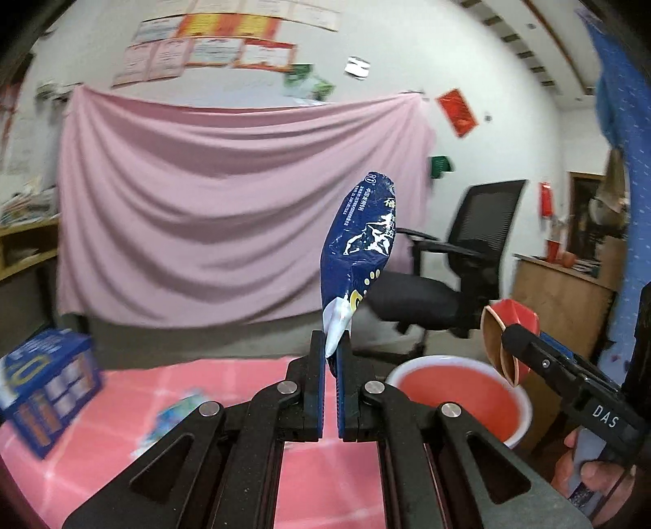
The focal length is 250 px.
depth check: the surface at (410, 369) beyond the surface at (195, 309)? Answer yes or no.
no
How much distance separates the camera from the surface at (201, 330)?
41.1 in
I wonder if the surface at (356, 474) is further away from the camera than the surface at (247, 265). Answer yes or no.
no
